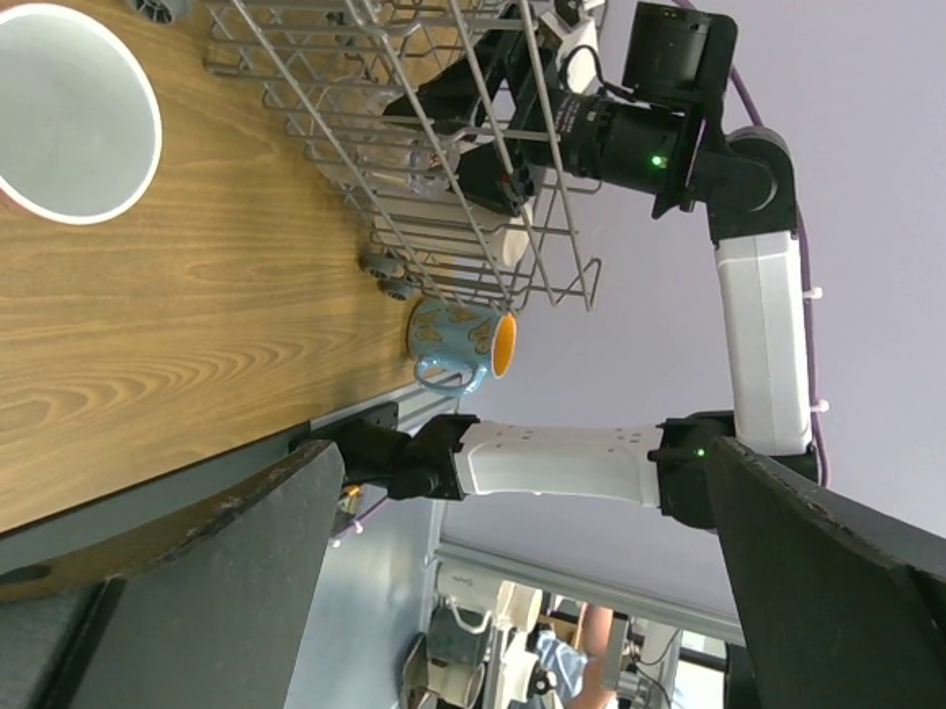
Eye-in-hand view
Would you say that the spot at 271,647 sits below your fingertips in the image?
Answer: yes
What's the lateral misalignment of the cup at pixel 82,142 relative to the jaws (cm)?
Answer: left by 20.2
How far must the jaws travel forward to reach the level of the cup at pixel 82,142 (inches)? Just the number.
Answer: 7.2
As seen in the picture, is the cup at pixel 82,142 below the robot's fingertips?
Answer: no
